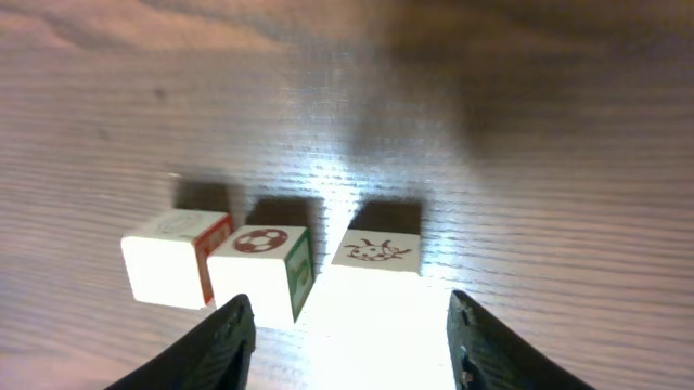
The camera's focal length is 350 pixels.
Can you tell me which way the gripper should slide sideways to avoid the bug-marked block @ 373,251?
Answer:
left
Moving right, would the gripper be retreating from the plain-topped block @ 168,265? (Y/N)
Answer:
Y
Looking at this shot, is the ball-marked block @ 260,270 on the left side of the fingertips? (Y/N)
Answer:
Y
